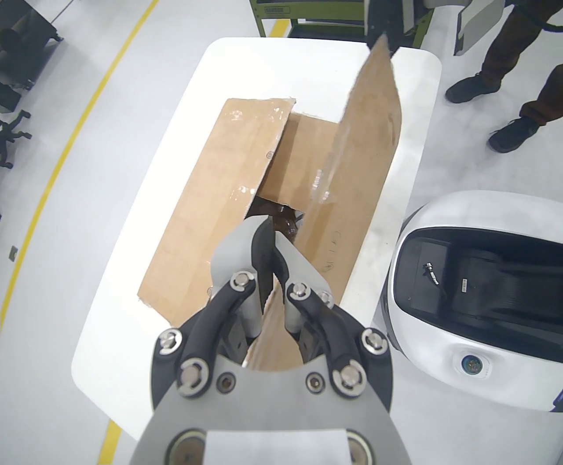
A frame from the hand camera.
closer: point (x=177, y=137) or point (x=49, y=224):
Point (x=177, y=137).
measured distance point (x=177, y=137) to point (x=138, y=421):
25.6 in.
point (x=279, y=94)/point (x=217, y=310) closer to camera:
Point (x=217, y=310).
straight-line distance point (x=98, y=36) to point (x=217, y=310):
130.7 in.
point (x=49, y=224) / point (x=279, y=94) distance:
78.1 in.
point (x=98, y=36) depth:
76.0 in.
